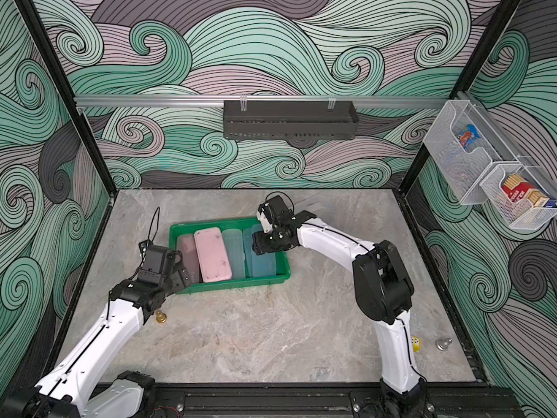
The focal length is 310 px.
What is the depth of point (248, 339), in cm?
86.2
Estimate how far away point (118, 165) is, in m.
1.187
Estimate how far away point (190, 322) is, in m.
0.892
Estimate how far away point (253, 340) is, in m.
0.857
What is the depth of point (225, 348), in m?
0.848
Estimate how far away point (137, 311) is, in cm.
54.1
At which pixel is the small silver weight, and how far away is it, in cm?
(441, 344), 83.1 cm
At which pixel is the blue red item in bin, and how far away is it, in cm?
(469, 135), 84.7 cm
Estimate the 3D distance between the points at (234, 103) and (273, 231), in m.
0.422
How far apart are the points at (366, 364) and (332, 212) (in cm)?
53.2
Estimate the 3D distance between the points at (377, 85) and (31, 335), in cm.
122.0
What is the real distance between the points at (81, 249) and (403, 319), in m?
0.992
